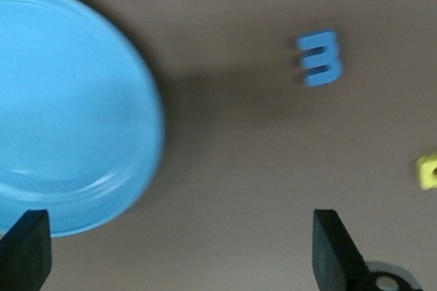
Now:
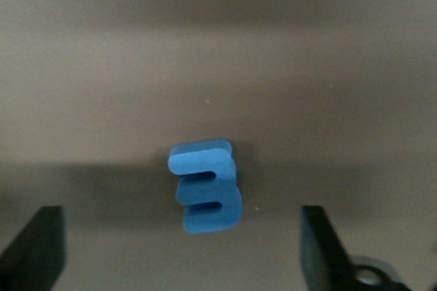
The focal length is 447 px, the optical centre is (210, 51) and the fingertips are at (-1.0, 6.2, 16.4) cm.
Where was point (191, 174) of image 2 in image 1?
[310, 49]
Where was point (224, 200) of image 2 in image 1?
[331, 64]
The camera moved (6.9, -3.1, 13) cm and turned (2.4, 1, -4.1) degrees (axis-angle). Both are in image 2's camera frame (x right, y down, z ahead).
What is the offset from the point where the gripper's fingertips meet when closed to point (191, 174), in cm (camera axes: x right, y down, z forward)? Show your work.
Match in image 1: (310, 49)
Lens distortion: small
Corrected for the turn = (310, 49) rotated by (-2.4, -1, 4.1) degrees = (301, 75)
Shift in x = 301 - 191 = 110 px
Pixels from centre = 301 - 210 = 91 px
Depth = (focal length * move right - pixels from centre * move ahead) / shift = (447 * 6.9 - 91 * 13) / 110 = (3084.3 - 1183) / 110 = 1901.3 / 110 = 17.3 cm
Right of the camera = (x - centre x) * depth / focal length = (191 - 210) * 17.3 / 447 = -0.7 cm
Down from the camera = (y - centre y) * depth / focal length = (174 - 51) * 17.3 / 447 = 4.8 cm
From the fingertips = (right, down, depth) - fingertips = (-0.7, 4.8, 17.3) - (-1.0, 6.2, 16.4) = (0.3, -1.4, 0.9) cm
If I closed now, would that point be between the fingertips? maybe
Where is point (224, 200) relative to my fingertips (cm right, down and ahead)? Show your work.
Match in image 1: (331, 64)
Lens distortion: small
Corrected for the turn = (331, 64) rotated by (-2.4, -1, 4.1) degrees = (321, 91)
Shift in y = 91 - 200 = -109 px
Pixels from centre = 91 - 51 = 40 px
Depth = (focal length * move down - pixels from centre * move ahead) / shift = (447 * (-3.1) - 40 * 13) / (-109) = (-1385.7 - 520) / (-109) = -1905.7 / (-109) = 17.5 cm
Right of the camera = (x - centre x) * depth / focal length = (224 - 210) * 17.5 / 447 = 0.5 cm
Down from the camera = (y - centre y) * depth / focal length = (200 - 51) * 17.5 / 447 = 5.8 cm
From the fingertips = (right, down, depth) - fingertips = (0.5, 5.8, 17.5) - (-1.0, 6.2, 16.4) = (1.5, -0.4, 1.1) cm
If I closed now, would that point be between the fingertips? maybe
